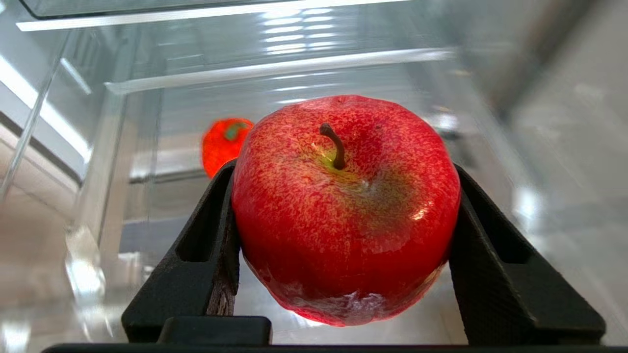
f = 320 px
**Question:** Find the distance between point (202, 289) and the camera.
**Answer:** It's 6.8 centimeters away.

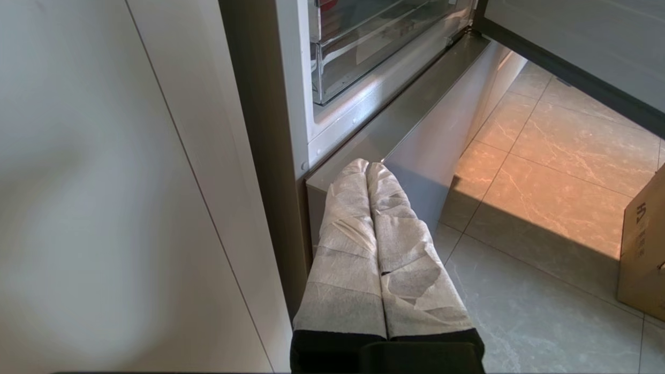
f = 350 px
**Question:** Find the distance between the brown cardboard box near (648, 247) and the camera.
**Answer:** It's 109.9 centimeters away.

